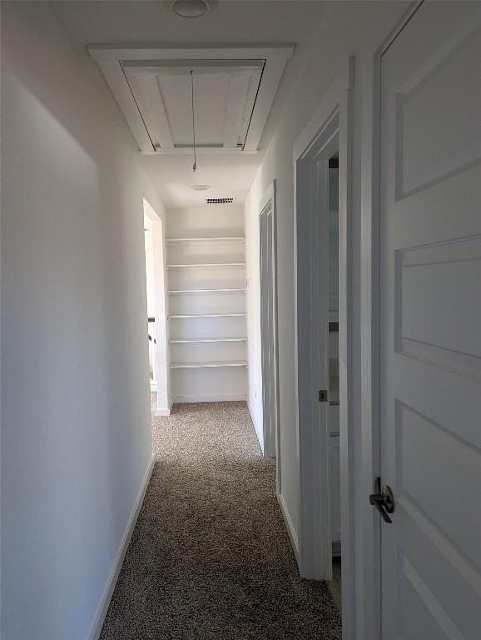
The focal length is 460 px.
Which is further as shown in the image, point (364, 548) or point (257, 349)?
point (257, 349)

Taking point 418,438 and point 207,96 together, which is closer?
point 418,438

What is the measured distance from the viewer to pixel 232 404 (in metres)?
5.93

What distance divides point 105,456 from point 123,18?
189 cm

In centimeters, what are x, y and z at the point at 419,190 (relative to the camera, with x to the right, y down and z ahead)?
(40, -29, 103)

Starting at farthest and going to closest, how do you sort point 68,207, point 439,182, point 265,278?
point 265,278 > point 68,207 > point 439,182

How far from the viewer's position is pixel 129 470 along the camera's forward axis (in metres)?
2.88

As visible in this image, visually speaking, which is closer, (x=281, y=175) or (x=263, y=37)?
(x=263, y=37)

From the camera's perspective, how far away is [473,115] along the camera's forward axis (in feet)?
2.68

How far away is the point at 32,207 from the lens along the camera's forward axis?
4.64 ft

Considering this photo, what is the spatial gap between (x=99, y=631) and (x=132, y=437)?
119 centimetres

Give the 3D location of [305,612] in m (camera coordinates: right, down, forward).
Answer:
(0.30, 1.35, 2.12)

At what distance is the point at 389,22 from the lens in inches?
44.4

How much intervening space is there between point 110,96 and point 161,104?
27 cm

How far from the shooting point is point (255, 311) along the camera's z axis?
15.6 ft

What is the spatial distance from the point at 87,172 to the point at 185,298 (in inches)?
156

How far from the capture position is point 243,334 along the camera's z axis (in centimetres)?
614

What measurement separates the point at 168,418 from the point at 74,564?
11.7 feet

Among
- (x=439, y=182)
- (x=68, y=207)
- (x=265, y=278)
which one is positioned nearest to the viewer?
(x=439, y=182)

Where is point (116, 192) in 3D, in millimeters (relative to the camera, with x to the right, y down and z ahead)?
(-731, -756, 2723)

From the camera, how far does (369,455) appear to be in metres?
1.33

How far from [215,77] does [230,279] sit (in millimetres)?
3879

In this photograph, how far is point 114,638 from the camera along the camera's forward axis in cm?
199
